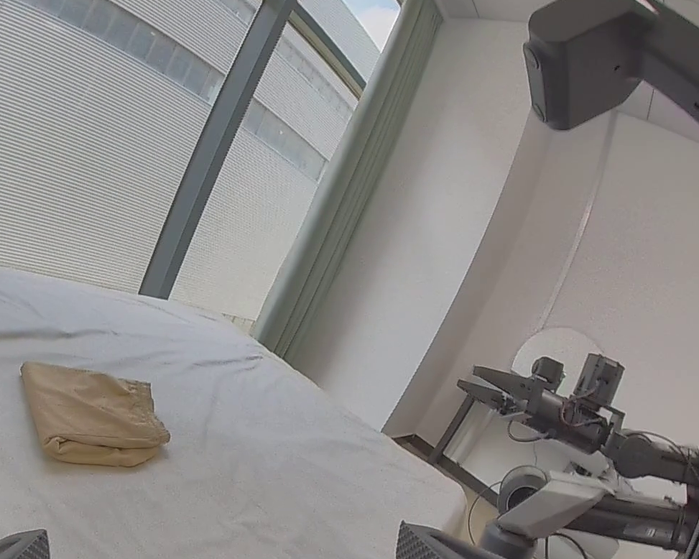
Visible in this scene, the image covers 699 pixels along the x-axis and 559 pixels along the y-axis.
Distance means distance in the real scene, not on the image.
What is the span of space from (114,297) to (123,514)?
43.37 inches

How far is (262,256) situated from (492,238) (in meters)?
1.408

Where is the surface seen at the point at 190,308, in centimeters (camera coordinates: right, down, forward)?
(-75.4, 12.8, 167.9)

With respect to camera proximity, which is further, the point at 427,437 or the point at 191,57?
the point at 427,437

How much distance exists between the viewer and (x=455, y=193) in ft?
7.714

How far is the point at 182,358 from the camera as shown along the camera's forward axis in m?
1.013

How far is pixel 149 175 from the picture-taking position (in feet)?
4.930

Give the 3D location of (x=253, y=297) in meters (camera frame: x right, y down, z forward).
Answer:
(-0.559, 0.102, 2.175)

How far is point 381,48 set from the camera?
8.133ft

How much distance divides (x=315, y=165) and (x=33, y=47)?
1.605 meters

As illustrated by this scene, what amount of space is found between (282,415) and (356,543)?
46.9 cm

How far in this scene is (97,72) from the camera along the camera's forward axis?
116.3 centimetres

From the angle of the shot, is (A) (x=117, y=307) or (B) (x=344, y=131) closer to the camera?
(A) (x=117, y=307)

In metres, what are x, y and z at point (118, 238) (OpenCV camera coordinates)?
(-1.012, -0.223, 1.459)

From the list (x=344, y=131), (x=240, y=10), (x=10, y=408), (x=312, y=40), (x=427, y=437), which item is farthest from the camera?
(x=427, y=437)

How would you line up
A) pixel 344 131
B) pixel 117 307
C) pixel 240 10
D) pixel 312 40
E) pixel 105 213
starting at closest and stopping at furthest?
pixel 117 307, pixel 105 213, pixel 240 10, pixel 312 40, pixel 344 131

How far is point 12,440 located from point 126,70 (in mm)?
1497

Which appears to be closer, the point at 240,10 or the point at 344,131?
the point at 240,10

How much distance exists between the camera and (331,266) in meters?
2.396

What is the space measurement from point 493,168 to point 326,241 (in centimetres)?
110.7

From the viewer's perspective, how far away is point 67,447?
381 mm

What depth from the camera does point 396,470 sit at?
104.7 cm

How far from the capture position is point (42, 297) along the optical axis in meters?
0.872
